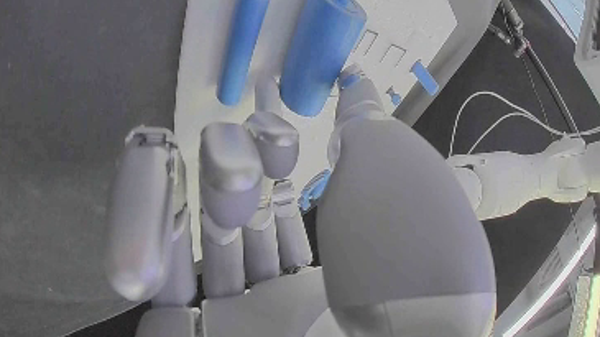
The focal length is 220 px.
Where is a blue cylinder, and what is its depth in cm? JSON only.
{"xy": [331, 25], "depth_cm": 10.5}
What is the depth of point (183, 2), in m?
0.078
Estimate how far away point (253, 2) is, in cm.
8.0
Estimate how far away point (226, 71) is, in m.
0.098
